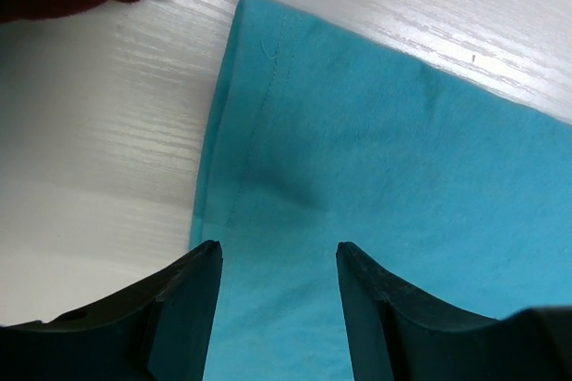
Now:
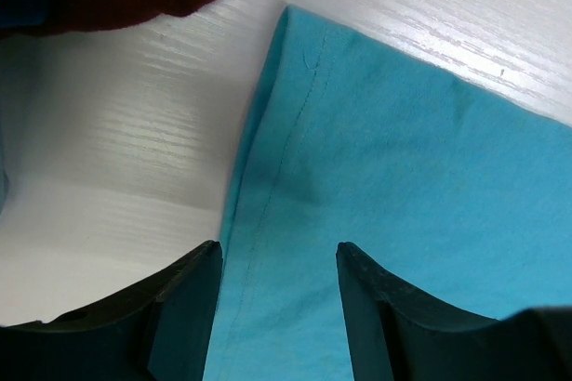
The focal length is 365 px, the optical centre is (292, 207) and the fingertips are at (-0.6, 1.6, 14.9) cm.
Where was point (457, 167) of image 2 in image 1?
[431, 158]
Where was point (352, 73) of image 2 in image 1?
[314, 61]
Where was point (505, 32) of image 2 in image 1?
[474, 15]
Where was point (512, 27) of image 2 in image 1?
[480, 10]
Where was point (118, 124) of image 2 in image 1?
[80, 118]
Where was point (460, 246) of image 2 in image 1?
[441, 241]
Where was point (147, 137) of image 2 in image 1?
[111, 130]
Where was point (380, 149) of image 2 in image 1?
[350, 140]
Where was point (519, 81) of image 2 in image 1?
[492, 67]
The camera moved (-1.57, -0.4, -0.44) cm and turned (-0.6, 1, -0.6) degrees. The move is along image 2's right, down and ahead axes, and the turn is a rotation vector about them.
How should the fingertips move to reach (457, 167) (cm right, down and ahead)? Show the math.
Same point in image 1: (431, 158)
Lens distortion: small
Without the rotation = (431, 158) rotated by (0.6, -1, 0.6) degrees = (424, 156)
Disparity in x = 424 - 457 = -33 px
Pixels from centre = 424 - 292 = 132 px
Depth = (focal length × move right - pixels from centre × move ahead) / disparity = (365 × (-1.57) - 132 × (-0.44)) / (-33) = (-573.05 - (-58.08)) / (-33) = -514.97 / (-33) = 15.6 cm
Right of the camera = (x - centre x) × depth / focal length = (457 - 292) × 15.6 / 365 = 7.1 cm
Down from the camera = (y - centre y) × depth / focal length = (167 - 207) × 15.6 / 365 = -1.7 cm
Offset = (right, down, depth) - fingertips = (7.1, -1.7, 15.6) - (-0.6, 1.6, 14.9) = (7.7, -3.3, 0.7) cm
Would closing now pinch that exact spot? no
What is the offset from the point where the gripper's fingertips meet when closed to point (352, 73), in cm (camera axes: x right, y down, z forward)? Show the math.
Same point in image 1: (314, 61)
Lens distortion: small
Without the rotation = (314, 61) rotated by (0.6, -1, 0.6) degrees = (309, 57)
Disparity in x = 309 - 352 = -43 px
Pixels from centre = 309 - 292 = 17 px
Depth = (focal length × move right - pixels from centre × move ahead) / disparity = (365 × (-1.57) - 17 × (-0.44)) / (-43) = (-573.05 - (-7.48)) / (-43) = -565.57 / (-43) = 13.2 cm
Right of the camera = (x - centre x) × depth / focal length = (352 - 292) × 13.2 / 365 = 2.2 cm
Down from the camera = (y - centre y) × depth / focal length = (73 - 207) × 13.2 / 365 = -4.8 cm
Offset = (right, down, depth) - fingertips = (2.2, -4.8, 13.2) - (-0.6, 1.6, 14.9) = (2.8, -6.4, -1.7) cm
Would closing now pinch that exact spot? no
